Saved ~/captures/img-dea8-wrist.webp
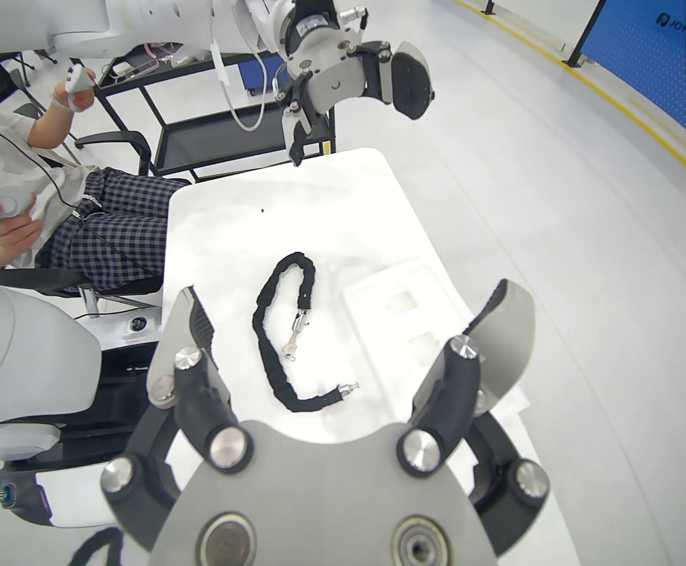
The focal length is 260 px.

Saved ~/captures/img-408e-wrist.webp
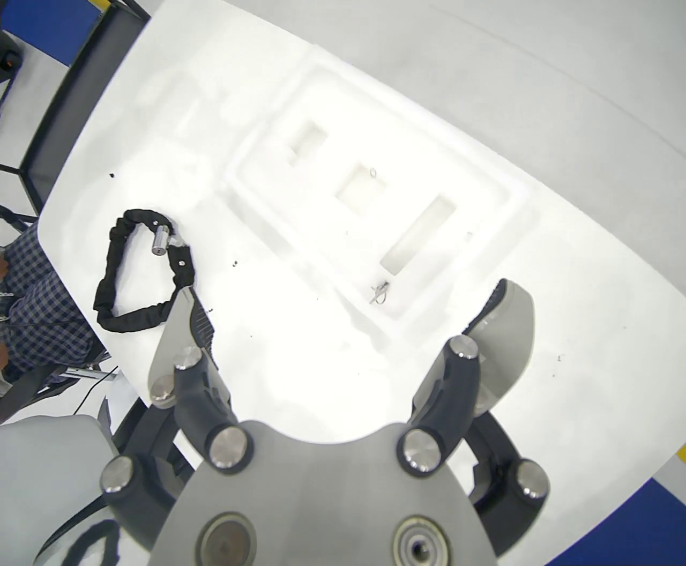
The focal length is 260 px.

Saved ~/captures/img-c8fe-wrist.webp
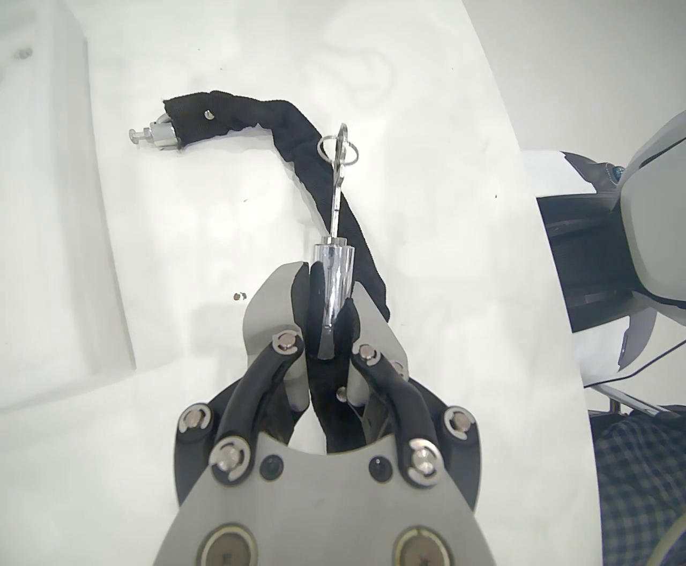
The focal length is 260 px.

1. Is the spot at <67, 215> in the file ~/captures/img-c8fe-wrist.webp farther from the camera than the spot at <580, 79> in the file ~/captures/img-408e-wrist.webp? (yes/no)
no
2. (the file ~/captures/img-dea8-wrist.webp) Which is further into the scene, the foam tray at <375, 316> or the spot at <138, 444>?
the foam tray at <375, 316>
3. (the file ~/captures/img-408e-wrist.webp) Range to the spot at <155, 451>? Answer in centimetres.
7.3 centimetres
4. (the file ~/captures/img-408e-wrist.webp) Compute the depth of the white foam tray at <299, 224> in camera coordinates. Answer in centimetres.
31.0 centimetres
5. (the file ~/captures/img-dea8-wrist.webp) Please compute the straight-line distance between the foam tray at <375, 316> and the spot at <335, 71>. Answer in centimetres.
36.4 centimetres
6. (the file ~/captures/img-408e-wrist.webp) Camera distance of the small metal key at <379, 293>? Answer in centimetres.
28.3 centimetres
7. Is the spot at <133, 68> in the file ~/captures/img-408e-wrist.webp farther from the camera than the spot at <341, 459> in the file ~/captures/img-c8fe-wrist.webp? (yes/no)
yes
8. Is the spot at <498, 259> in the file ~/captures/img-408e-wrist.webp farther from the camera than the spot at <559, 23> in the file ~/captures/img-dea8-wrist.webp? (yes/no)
no
